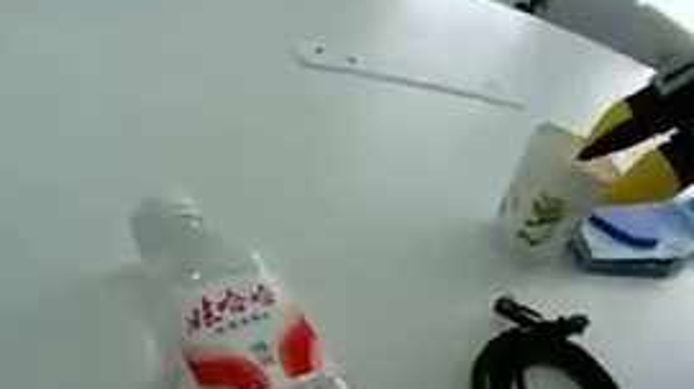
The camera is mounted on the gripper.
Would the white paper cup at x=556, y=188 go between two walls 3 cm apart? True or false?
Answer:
False.
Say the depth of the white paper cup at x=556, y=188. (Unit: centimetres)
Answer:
It's roughly 33.9 cm from the lens.
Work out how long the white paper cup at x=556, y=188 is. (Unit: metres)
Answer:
Estimated 0.081 m.
